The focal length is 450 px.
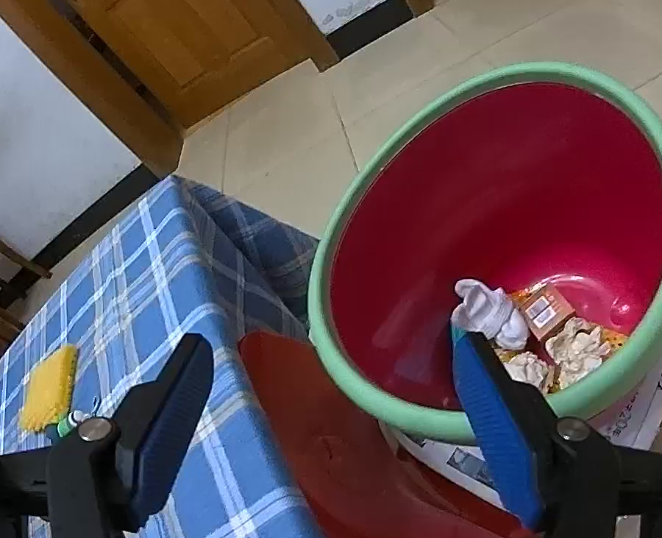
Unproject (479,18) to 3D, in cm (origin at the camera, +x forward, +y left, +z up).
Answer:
(133.8, -52.3, 86.3)

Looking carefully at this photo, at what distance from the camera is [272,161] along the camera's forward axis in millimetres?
1496

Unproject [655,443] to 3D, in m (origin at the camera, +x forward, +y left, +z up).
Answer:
(0.308, -0.290, -0.166)

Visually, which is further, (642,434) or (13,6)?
(13,6)

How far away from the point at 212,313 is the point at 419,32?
1.541 meters

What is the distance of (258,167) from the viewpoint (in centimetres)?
152.9

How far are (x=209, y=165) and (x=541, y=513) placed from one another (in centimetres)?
184.2

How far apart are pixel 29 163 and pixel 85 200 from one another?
35.3 cm

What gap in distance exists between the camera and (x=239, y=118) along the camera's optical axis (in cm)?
186.6

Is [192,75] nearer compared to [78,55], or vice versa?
[78,55]

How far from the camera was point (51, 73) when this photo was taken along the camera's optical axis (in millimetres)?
1484

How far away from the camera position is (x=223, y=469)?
0.218 metres

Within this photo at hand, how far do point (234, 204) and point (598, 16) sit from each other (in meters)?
1.238

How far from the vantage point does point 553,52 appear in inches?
41.36

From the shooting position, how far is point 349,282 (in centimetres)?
32.2

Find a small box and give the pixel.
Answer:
[542,308]

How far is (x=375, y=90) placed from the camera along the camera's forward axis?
141.7 centimetres

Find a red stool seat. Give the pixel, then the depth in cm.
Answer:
(372,478), 34.0 cm

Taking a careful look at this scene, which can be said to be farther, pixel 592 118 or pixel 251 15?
pixel 251 15
